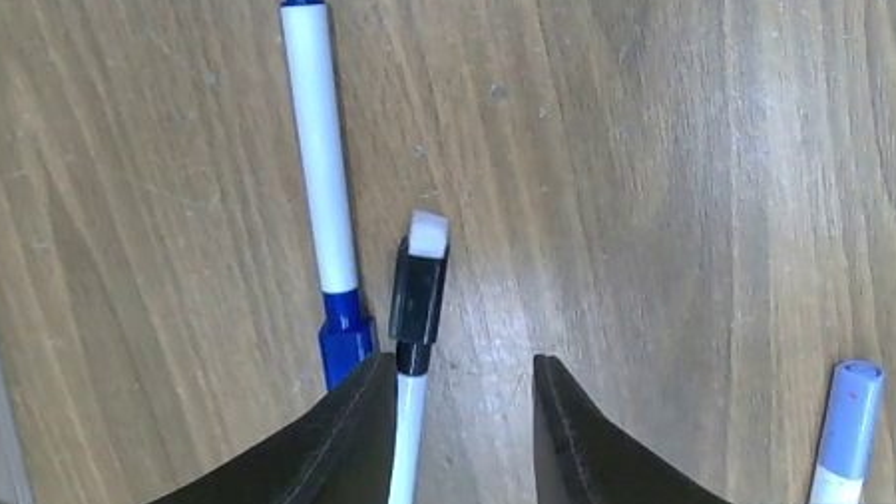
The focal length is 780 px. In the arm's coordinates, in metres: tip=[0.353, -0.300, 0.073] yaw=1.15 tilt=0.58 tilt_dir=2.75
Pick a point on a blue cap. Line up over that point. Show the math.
Blue cap: pixel (347, 337)
Going straight down, the gripper lands at: (475, 284)
Gap right in the picture ≈ -0.032 m
Gap up in the picture ≈ -0.010 m
Picture right, in the arm's axes = (cos(yaw), sin(yaw)) = (cos(1.15), sin(1.15)) = (0.408, 0.913)
Picture up, in the arm's axes = (-sin(yaw), cos(yaw)) = (-0.913, 0.408)
Move = gap right · picture right + gap up · picture up = -0.032 · (0.408, 0.913) + (-0.010) · (-0.913, 0.408) = (-0.004, -0.033) m
New position = tip + move = (0.353, -0.300) + (-0.004, -0.033) = (0.349, -0.333) m
Distance to move = √((-0.004)² + (-0.033)²) = 0.033 m
Lined up before moving (within 0.02 m)? 0.033 ≥ 0.02, so no
